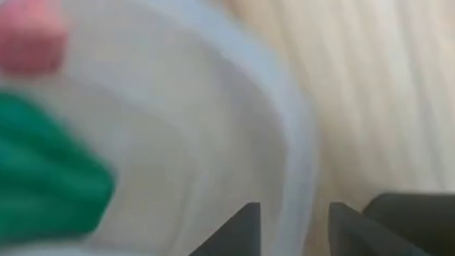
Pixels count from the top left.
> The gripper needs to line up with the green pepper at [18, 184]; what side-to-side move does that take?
left: 3.5 inches
